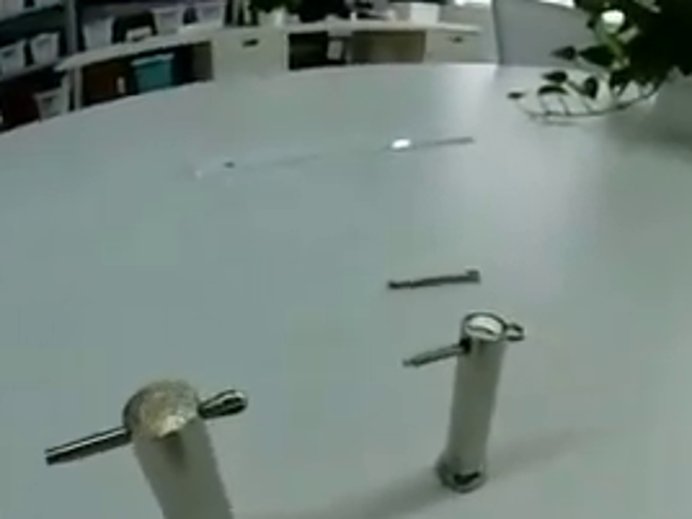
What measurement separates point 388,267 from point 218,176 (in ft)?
0.732

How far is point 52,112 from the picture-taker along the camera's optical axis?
4.552 m

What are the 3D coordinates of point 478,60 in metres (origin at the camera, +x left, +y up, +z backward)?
(-0.828, 1.363, -3.433)

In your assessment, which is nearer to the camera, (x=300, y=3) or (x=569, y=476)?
(x=569, y=476)

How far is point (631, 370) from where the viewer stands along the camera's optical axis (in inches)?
9.15

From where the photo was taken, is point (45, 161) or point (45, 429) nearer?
point (45, 429)

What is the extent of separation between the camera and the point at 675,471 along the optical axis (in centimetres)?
17.6

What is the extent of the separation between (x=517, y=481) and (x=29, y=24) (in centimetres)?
553.8

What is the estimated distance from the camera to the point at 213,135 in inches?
24.00

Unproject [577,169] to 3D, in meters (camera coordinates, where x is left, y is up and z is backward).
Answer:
(-0.226, 0.100, -0.514)

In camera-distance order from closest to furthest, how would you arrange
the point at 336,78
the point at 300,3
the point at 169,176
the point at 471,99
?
the point at 169,176
the point at 471,99
the point at 336,78
the point at 300,3

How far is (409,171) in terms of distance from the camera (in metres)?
0.476

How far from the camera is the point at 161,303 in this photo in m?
0.291

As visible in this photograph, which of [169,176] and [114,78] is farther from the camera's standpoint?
[114,78]

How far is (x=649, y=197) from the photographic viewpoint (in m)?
0.461

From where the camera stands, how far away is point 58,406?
0.716 feet

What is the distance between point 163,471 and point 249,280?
0.622 feet

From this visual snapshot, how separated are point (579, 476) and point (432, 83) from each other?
0.846m

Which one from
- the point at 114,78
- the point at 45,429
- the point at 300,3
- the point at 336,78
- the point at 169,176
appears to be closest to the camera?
the point at 45,429

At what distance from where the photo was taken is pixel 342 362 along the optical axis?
240mm

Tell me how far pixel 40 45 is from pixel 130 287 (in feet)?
17.290

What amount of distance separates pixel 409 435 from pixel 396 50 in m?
3.557

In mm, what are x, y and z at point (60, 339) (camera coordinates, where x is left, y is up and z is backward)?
(154, -34, -265)
